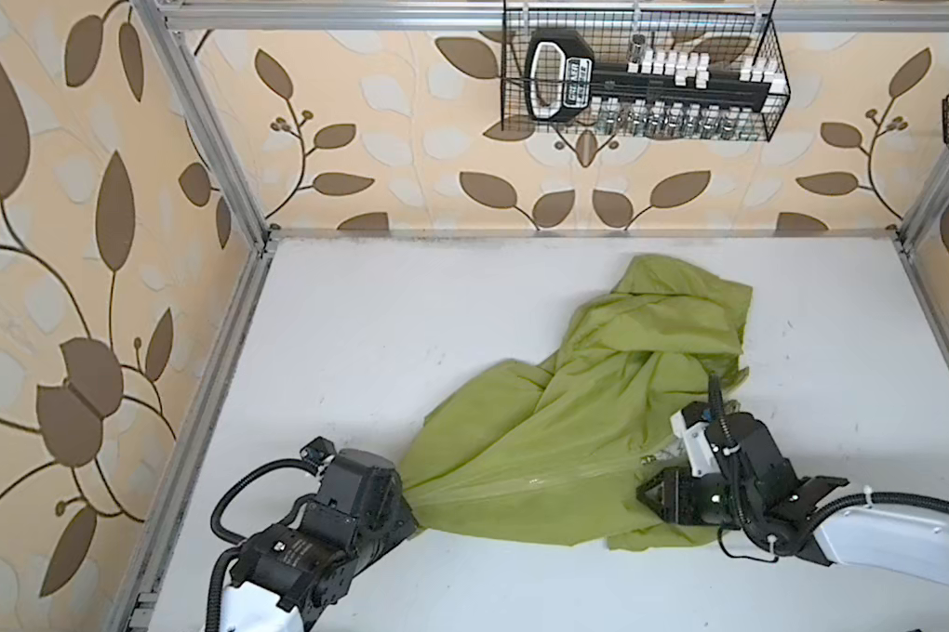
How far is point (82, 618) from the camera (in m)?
0.821
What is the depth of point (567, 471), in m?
0.900
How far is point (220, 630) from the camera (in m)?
0.513
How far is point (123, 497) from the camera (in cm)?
88.5
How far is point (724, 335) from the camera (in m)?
1.026
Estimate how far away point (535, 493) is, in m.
0.882
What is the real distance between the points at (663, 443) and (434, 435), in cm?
31.0
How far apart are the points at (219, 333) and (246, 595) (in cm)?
71.3
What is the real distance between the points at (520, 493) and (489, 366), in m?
0.224
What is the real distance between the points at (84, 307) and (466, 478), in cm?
49.8
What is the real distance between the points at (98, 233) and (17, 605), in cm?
42.0
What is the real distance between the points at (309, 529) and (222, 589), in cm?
9.8
